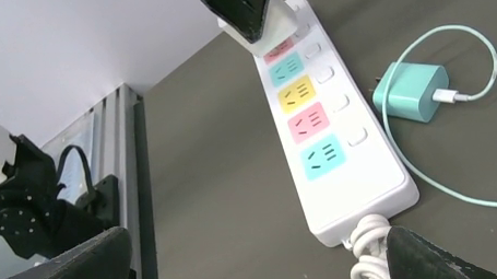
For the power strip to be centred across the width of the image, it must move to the left.
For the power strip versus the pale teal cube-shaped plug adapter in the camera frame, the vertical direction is down.
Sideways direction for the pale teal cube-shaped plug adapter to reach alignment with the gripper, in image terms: left.
